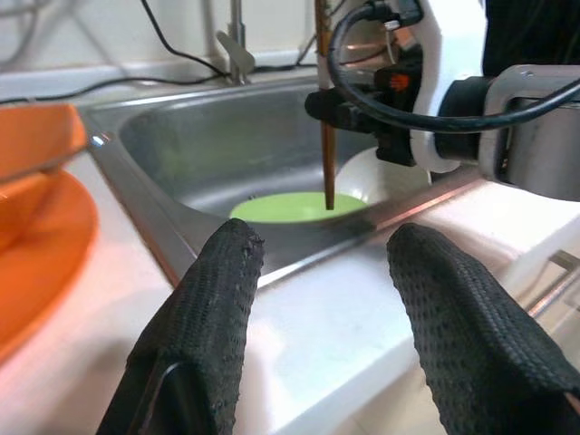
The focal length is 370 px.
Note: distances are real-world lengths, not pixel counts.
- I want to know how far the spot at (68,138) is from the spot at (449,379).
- 0.246 m.
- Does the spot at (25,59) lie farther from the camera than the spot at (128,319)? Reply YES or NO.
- YES.
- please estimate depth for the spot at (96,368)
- 0.160 m.
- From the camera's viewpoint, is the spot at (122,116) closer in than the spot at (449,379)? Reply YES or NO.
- NO.
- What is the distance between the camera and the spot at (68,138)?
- 0.226 m.
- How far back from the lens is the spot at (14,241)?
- 0.211 m.
